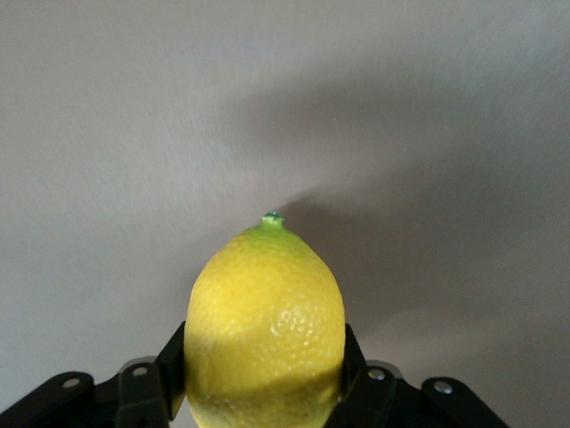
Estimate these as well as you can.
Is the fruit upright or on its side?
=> It is upright, with its stem end pointing up.
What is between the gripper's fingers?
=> A yellow lemon
Which one is closer up, pixel (x=541, y=150) or the lemon at (x=266, y=331)?
=> The lemon at (x=266, y=331)
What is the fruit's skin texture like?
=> The skin is slightly bumpy and dimpled with a bit of shine.
